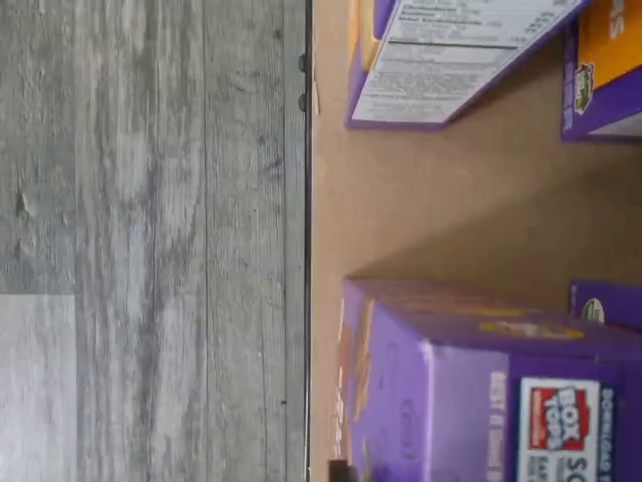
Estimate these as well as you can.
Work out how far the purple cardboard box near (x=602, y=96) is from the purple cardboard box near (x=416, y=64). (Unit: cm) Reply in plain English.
As the crow flies, the purple cardboard box near (x=602, y=96) to the purple cardboard box near (x=416, y=64) is 11.2 centimetres.
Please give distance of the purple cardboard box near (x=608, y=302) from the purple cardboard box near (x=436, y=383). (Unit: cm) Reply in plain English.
The Euclidean distance from the purple cardboard box near (x=608, y=302) to the purple cardboard box near (x=436, y=383) measures 19.3 centimetres.
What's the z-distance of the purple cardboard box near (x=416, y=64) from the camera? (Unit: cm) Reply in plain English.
Looking through the camera, the purple cardboard box near (x=416, y=64) is about 18.7 centimetres away.
